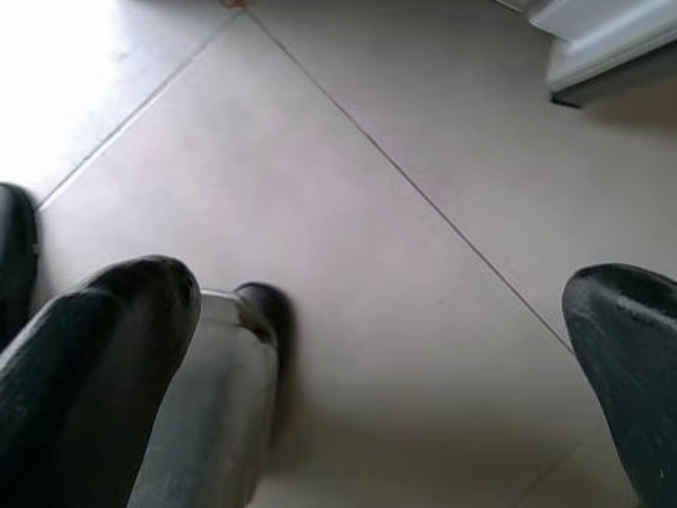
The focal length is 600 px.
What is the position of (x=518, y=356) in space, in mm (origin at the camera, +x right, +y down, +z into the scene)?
(192, 109, 648)

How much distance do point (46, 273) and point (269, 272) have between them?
0.230m

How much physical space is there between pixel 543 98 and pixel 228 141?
1.075 feet

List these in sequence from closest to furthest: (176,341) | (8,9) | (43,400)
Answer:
(43,400) → (176,341) → (8,9)

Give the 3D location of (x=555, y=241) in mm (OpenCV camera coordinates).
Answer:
(230, -14, 639)

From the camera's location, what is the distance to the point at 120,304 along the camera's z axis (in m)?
0.076

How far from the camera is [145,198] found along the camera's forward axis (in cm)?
60.7

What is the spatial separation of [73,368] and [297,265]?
55.6 centimetres

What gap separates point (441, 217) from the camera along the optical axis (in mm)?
626

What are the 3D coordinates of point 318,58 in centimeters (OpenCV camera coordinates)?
(-2.0, -20.0, 60.0)

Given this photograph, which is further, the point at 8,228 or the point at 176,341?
the point at 8,228

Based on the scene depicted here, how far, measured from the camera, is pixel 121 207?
1.993ft

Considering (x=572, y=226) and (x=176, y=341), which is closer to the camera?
(x=176, y=341)

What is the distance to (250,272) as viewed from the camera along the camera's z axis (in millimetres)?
619

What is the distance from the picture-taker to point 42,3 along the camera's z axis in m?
0.578

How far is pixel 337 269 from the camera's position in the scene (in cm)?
62.3

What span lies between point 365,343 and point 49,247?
342mm

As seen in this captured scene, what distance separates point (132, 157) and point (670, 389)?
595mm

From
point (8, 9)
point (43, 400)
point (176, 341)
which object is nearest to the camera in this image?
point (43, 400)

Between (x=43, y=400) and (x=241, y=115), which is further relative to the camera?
(x=241, y=115)

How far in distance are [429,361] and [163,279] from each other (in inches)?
22.54

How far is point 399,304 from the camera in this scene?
632 millimetres

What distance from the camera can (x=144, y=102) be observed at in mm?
596
